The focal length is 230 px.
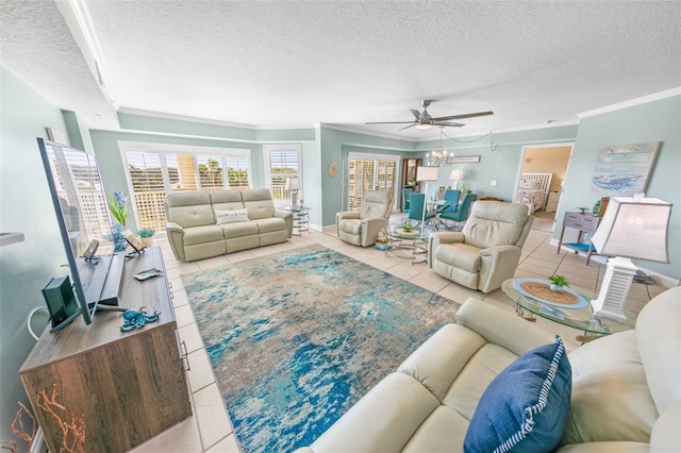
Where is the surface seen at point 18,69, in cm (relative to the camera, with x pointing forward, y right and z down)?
(152, -213, -104)

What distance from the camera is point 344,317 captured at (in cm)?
225

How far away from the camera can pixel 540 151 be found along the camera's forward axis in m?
8.20

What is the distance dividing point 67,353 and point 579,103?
5.76 m

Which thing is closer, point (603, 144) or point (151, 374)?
point (151, 374)

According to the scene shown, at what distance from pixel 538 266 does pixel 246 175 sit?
19.5 ft

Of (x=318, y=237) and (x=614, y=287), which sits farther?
(x=318, y=237)

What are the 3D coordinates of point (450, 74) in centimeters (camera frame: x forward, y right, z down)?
(243, 117, -161)

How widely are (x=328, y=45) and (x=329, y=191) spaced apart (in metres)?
3.55

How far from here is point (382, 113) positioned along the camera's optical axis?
4.03 m

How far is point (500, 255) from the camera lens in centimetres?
247

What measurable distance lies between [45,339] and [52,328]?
74 mm

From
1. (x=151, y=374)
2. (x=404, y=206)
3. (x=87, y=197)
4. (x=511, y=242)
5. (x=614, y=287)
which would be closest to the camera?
(x=151, y=374)

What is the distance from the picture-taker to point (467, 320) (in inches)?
55.7

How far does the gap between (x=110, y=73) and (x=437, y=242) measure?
4145 millimetres

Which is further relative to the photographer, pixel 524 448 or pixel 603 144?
pixel 603 144

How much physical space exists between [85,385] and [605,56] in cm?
423

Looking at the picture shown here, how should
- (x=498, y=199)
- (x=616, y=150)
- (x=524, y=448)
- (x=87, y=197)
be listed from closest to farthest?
(x=524, y=448), (x=87, y=197), (x=616, y=150), (x=498, y=199)

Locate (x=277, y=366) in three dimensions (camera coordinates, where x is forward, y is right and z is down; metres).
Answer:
(1.70, -0.47, 1.04)

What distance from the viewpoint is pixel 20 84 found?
1.65 m

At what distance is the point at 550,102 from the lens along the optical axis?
3352 mm

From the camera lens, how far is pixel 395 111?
389 cm

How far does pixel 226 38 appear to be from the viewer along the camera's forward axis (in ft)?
5.92
